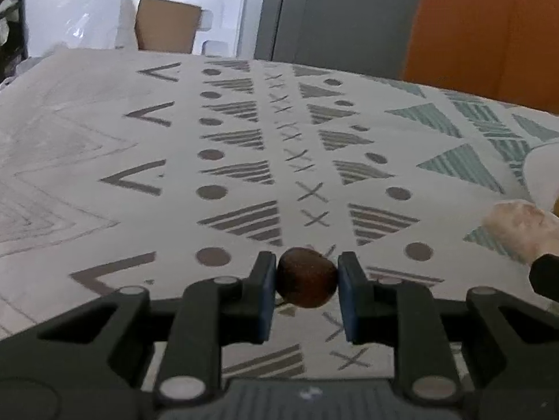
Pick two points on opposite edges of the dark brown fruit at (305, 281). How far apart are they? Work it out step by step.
True size ≈ 1.9 cm
Opposite edges: (296, 305), (317, 252)
Size in pixels = sqrt((317 - 296)^2 + (305 - 252)^2) = 57 px
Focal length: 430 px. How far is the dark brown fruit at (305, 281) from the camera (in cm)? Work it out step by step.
Depth = focal length * true size / size in pixels = 430 * 1.9 / 57 = 14.3 cm
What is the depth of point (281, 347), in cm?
19.0
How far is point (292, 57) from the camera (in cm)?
170.2
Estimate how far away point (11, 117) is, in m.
0.289
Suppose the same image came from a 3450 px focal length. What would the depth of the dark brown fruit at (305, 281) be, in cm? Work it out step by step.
Depth = focal length * true size / size in pixels = 3450 * 1.9 / 57 = 115.0 cm
